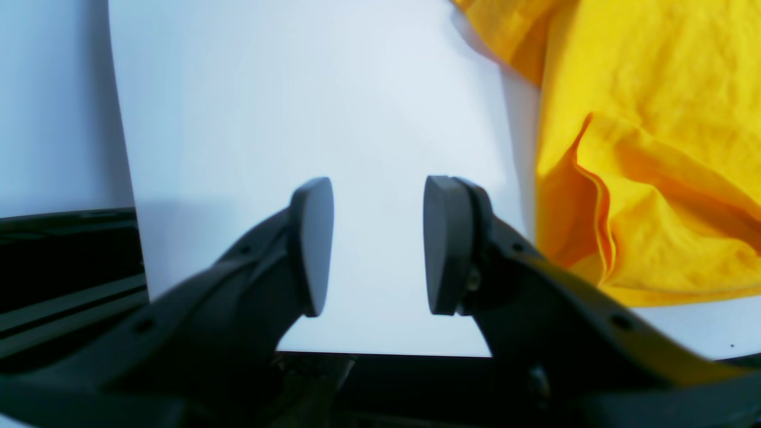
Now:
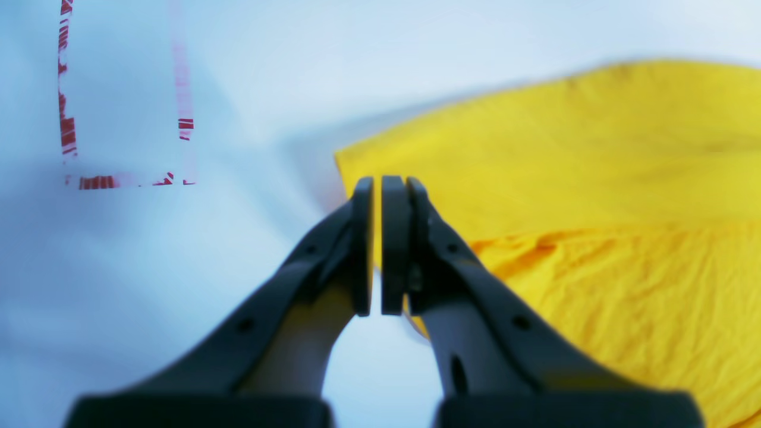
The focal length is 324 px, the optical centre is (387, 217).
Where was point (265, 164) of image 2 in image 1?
out of view
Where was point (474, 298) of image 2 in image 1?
on the gripper
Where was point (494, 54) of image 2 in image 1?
out of view
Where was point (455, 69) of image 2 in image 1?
out of view
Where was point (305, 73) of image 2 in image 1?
out of view
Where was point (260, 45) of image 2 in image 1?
out of view
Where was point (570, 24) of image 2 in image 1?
out of view
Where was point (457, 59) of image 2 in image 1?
out of view
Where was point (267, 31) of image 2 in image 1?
out of view
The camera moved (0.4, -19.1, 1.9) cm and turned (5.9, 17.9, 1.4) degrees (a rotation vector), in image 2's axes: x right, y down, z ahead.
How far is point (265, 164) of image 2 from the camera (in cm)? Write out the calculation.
Match in image 1: out of view, so can't triangulate
Estimated depth ≈ 22.9 cm
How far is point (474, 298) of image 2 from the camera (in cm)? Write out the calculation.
Match in image 1: it moves with the camera, so can't triangulate
Estimated depth ≈ 7.0 cm
